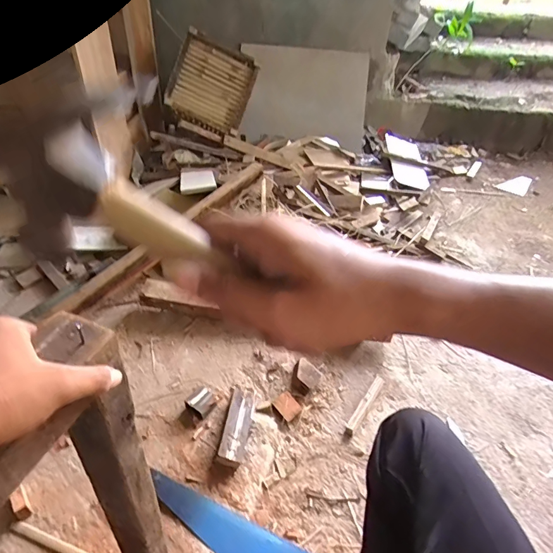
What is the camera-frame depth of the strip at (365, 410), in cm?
94.7
